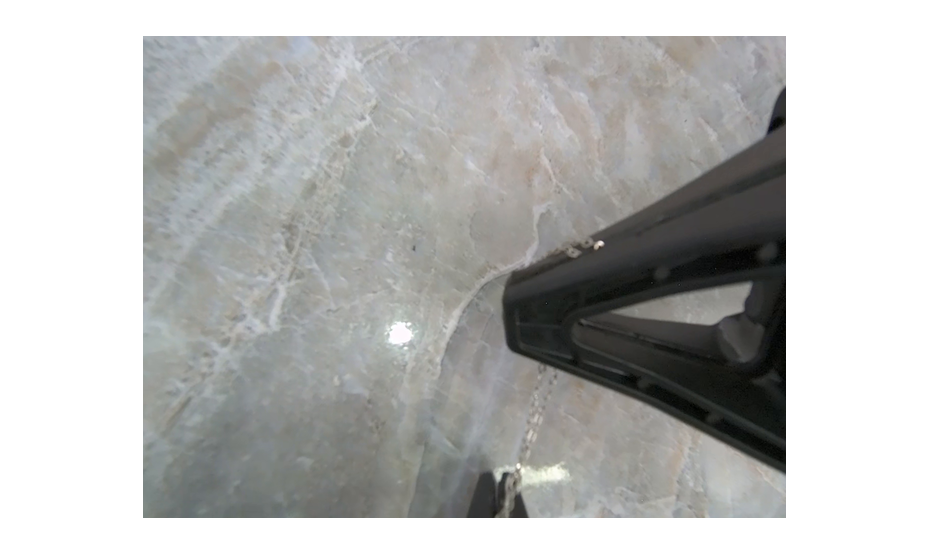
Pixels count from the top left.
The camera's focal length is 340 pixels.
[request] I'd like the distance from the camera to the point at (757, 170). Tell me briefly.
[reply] Somewhere near 0.057 m.
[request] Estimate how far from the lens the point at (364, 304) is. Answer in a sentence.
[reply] It's about 0.101 m away.
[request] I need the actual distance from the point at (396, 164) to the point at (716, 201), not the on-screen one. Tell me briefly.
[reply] Close to 0.092 m.
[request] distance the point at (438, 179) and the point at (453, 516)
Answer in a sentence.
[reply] My estimate is 0.097 m.
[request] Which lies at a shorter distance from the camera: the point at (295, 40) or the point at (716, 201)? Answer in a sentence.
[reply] The point at (716, 201) sits closer.
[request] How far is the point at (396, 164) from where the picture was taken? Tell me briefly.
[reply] Around 0.116 m.
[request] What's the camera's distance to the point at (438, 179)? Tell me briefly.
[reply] Maybe 0.119 m.
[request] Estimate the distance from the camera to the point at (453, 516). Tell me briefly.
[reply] 0.092 m from the camera.
